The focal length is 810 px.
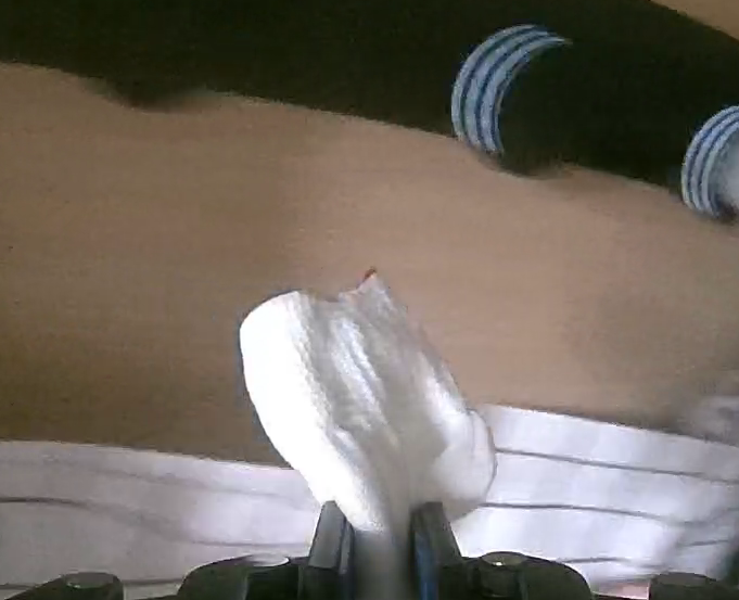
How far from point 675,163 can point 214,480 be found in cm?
25.5

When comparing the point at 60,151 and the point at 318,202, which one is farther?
the point at 318,202

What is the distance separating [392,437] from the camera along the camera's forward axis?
0.479ft

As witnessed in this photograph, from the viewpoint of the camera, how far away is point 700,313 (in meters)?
0.443

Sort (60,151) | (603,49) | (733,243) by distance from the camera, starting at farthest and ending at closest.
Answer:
(733,243)
(603,49)
(60,151)

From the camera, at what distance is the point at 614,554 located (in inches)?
19.01

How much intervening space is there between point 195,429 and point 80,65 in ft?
0.576

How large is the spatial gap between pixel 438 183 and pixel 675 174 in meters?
0.118

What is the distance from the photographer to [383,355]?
0.158 metres

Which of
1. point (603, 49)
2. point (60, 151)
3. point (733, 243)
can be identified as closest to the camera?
point (60, 151)

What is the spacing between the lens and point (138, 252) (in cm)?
32.1

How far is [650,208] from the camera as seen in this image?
0.392 m

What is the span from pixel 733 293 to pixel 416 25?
0.265 meters

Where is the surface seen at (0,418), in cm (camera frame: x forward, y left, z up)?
(32.9, 16.3, -5.1)

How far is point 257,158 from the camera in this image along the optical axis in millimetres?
318

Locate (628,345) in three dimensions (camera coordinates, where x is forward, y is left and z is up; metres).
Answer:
(0.437, -0.145, -0.025)

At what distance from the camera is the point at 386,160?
1.102ft

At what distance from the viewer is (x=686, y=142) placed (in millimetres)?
358

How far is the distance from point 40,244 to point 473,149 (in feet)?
0.609

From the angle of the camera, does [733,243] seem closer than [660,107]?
No

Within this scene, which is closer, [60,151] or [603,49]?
[60,151]

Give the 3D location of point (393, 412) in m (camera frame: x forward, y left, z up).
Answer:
(0.150, -0.004, -0.021)

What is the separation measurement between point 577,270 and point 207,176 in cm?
19.1
